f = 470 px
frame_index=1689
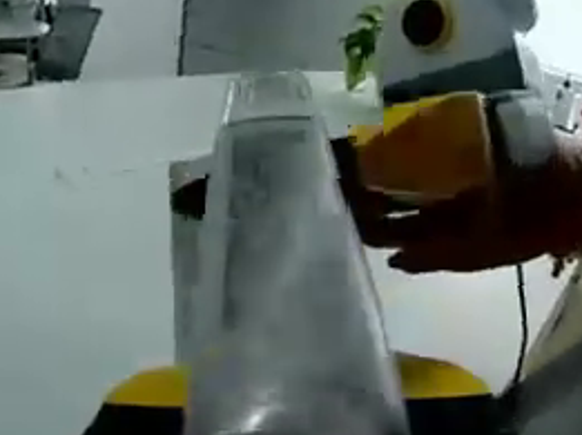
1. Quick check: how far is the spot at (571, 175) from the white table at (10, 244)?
about 50.9 cm
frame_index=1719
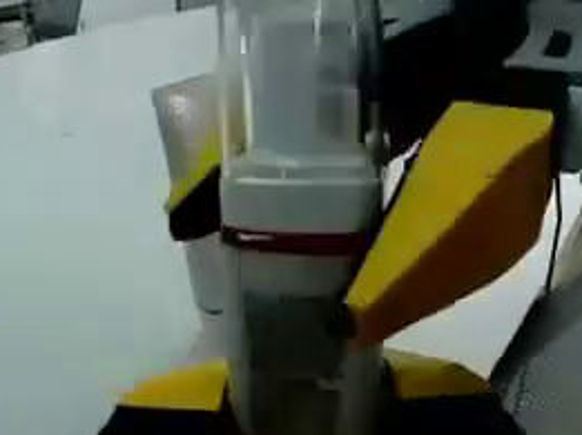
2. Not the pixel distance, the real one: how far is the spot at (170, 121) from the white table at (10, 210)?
about 32.7 cm
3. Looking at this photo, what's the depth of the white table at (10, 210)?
about 43.9 cm
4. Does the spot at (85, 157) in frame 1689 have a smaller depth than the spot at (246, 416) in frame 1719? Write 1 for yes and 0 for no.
0
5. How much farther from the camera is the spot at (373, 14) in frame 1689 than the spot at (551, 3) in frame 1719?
108.4 cm
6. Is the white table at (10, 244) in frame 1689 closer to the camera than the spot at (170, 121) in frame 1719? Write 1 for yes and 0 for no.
0
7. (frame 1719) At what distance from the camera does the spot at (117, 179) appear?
about 49.8 cm
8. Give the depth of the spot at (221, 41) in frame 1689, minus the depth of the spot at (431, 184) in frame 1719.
351.9 cm
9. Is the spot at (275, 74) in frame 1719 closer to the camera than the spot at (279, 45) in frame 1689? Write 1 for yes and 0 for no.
1
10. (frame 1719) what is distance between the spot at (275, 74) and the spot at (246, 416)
about 6.6 cm
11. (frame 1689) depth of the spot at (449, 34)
about 19.1 cm
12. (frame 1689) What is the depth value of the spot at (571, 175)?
about 20.2 cm
